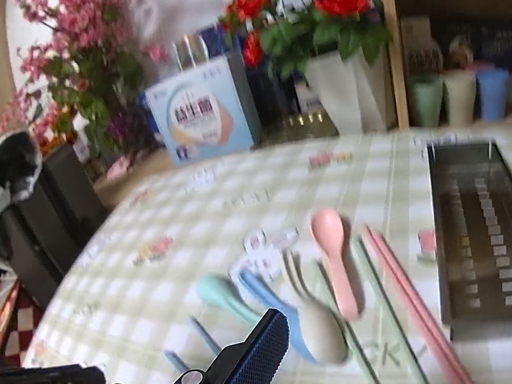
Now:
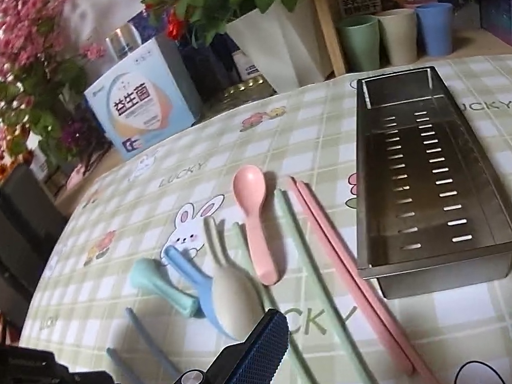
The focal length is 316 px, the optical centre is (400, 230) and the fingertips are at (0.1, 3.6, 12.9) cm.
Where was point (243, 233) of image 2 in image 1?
[323, 270]
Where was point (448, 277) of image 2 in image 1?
[499, 331]
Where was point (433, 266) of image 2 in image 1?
[489, 322]
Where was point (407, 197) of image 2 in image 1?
[469, 258]
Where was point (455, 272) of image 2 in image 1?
[505, 327]
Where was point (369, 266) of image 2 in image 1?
[443, 319]
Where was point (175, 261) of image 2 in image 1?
[251, 284]
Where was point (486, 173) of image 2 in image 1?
out of view
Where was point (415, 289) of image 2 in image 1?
[475, 338]
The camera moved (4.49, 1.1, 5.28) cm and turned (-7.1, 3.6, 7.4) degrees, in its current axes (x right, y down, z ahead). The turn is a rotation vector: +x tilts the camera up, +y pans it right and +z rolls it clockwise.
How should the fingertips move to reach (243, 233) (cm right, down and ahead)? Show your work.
In image 1: (323, 270)
Lens distortion: too large to triangulate
Depth by eye ≈ 26.5 cm
Right of the camera ≈ -14.4 cm
Down from the camera ≈ 0.3 cm
Offset = (right, down, depth) - fingertips = (-14.4, 0.3, 26.5) - (0.1, 3.6, 12.9) = (-14.5, -3.3, 13.6) cm
Is that point where the fingertips would close? no
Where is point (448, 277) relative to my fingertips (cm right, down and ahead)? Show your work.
In image 1: (499, 331)
Lens distortion: too large to triangulate
Depth by eye ≈ 18.6 cm
Right of the camera = (x - centre x) · depth / focal length = (448 - 400) · 18.6 / 316 = 2.8 cm
Down from the camera = (y - centre y) · depth / focal length = (277 - 230) · 18.6 / 316 = 2.8 cm
Offset = (right, down, depth) - fingertips = (2.8, 2.8, 18.6) - (0.1, 3.6, 12.9) = (2.7, -0.8, 5.7) cm
Is that point where the fingertips would close? no
